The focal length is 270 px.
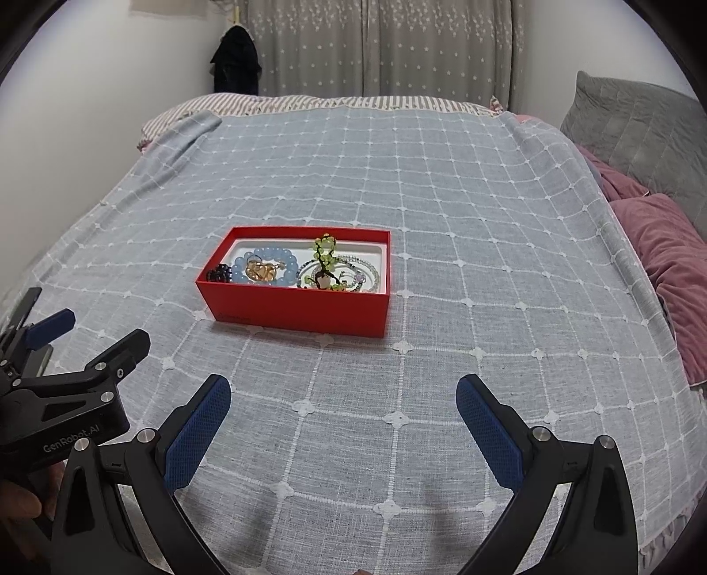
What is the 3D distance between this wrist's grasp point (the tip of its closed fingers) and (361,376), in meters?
0.097

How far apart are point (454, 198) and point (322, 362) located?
0.434 m

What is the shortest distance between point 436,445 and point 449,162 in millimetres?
648

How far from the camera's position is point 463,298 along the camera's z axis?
0.935ft

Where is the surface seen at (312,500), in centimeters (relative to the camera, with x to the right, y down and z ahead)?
(-2.3, 13.6, 14.6)

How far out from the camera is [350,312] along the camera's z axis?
0.232 m

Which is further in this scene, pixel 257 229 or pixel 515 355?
pixel 257 229

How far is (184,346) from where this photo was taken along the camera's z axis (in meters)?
0.240

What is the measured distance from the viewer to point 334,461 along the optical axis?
16.9 cm

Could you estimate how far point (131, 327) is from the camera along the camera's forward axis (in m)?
0.254

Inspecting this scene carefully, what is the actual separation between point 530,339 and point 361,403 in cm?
18.8

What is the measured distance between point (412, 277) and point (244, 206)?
33.8cm

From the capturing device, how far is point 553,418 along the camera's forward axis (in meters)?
0.170

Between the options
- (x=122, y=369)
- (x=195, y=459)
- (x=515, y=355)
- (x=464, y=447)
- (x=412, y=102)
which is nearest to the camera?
(x=195, y=459)

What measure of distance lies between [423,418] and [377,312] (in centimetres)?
9.6

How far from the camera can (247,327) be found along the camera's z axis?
0.263 meters

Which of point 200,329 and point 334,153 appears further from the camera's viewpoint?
point 334,153

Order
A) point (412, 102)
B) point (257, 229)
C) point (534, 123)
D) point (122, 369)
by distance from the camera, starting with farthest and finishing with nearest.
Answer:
point (412, 102) → point (534, 123) → point (257, 229) → point (122, 369)

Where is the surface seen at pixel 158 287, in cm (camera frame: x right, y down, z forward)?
(-25.4, -1.7, 30.2)

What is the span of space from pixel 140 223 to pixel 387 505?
2.159 ft

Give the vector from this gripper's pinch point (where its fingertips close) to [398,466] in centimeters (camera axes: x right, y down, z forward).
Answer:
(3.6, 8.1, 3.4)

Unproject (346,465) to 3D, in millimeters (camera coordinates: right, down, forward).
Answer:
(0, 117, 166)

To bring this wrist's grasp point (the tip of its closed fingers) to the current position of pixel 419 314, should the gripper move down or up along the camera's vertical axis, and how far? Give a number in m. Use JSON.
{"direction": "up", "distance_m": 0.021}

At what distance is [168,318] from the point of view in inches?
10.38

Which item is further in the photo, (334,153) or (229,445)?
(334,153)

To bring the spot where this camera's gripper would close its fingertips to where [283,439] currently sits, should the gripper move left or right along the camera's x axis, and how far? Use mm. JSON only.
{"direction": "left", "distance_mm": 48}

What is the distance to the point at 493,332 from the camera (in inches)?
9.70
